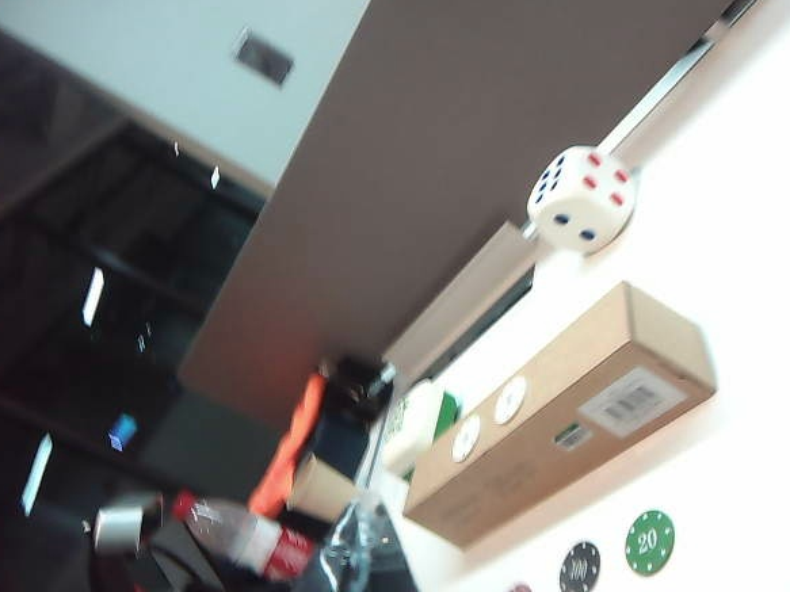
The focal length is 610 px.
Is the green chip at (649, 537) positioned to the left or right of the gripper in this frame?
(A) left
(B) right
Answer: B
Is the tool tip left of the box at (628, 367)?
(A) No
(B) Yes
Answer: B
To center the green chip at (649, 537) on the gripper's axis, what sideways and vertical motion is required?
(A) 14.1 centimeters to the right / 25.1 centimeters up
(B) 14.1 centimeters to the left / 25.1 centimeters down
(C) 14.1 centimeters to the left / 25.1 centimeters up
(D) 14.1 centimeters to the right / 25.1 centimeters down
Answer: D
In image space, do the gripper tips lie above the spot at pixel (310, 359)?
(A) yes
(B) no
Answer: B
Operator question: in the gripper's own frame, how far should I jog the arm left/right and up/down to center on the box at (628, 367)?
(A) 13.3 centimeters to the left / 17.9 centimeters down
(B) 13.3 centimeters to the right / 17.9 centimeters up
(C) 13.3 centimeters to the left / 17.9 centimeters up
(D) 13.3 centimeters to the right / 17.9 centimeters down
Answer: D
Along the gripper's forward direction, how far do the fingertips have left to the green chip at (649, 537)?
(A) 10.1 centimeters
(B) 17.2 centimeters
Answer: B
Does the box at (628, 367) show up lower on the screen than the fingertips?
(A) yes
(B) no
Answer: B
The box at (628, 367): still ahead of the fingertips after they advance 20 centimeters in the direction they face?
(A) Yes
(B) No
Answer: A
